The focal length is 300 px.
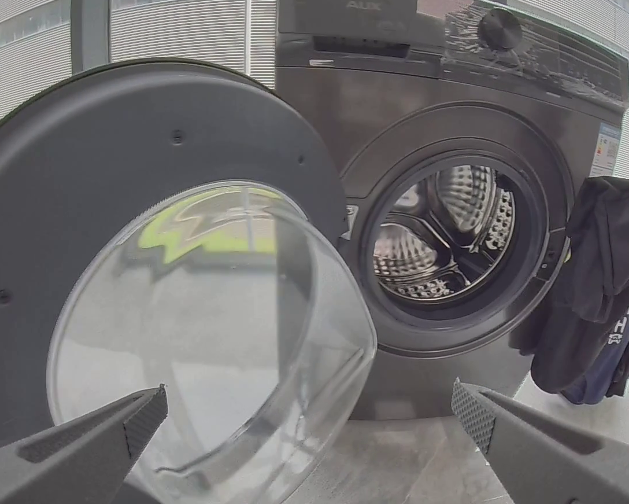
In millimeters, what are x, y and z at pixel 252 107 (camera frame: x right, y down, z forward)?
(-44, -104, 199)

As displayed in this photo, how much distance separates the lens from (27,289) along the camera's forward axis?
0.110 meters

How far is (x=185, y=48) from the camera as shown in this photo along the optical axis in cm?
92.2

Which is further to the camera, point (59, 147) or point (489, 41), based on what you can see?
point (489, 41)

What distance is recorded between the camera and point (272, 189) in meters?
0.247

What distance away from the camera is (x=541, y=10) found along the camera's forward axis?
2.714 feet

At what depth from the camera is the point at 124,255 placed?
0.156 meters

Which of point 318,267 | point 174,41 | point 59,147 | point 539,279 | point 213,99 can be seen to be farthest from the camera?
point 174,41

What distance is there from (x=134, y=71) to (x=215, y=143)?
67 millimetres

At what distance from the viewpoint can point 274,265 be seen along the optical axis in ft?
0.816

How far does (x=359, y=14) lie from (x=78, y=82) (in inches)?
12.63

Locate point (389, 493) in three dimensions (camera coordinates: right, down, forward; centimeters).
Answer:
(15.4, 48.9, 50.4)

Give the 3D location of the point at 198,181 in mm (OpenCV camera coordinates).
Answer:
(-75, -46, 183)

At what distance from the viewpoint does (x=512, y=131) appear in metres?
0.369

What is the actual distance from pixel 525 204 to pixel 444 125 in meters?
0.198

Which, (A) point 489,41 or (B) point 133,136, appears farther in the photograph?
(A) point 489,41

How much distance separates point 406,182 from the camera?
404 millimetres

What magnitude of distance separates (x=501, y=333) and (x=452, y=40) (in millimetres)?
520

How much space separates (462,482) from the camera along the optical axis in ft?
1.676

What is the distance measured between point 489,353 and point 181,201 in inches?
24.96

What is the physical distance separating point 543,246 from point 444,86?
0.332m

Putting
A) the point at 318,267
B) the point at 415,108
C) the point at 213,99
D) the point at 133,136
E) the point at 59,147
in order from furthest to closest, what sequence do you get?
the point at 415,108 → the point at 318,267 → the point at 213,99 → the point at 133,136 → the point at 59,147

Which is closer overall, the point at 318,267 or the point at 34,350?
the point at 34,350
